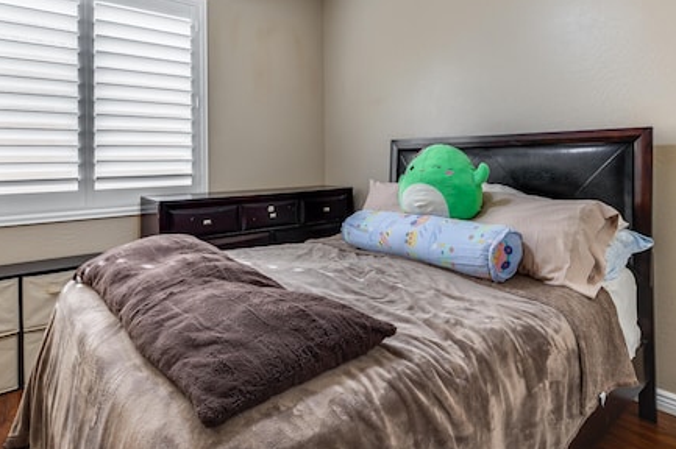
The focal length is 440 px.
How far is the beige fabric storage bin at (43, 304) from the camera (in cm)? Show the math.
Endpoints: (43, 274), (43, 328)
Real size ≈ 29.3 cm
Size in the image = 328 - 274 = 54 px
Depth = focal length * real size / size in the image = 440 * 29.3 / 54 = 238.7 cm
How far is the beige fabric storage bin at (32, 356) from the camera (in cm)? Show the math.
Endpoints: (37, 329), (23, 385)
Real size ≈ 30.7 cm
Size in the image = sqrt((37 - 23)^2 + (385 - 329)^2) = 58 px
Depth = focal length * real size / size in the image = 440 * 30.7 / 58 = 232.9 cm
